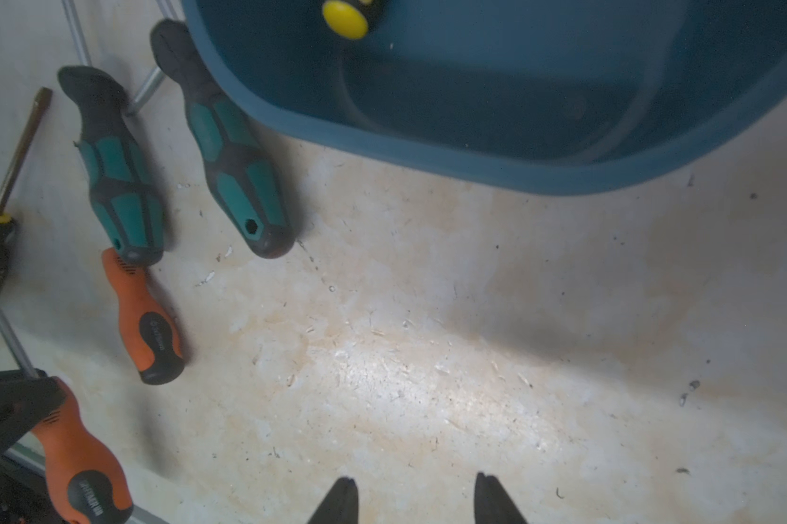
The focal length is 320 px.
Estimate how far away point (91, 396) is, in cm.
24.5
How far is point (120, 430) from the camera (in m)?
0.24
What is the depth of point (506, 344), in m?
0.15
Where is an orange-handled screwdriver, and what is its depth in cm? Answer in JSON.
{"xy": [150, 337], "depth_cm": 18.9}
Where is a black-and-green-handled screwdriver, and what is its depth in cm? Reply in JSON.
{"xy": [128, 209], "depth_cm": 17.1}
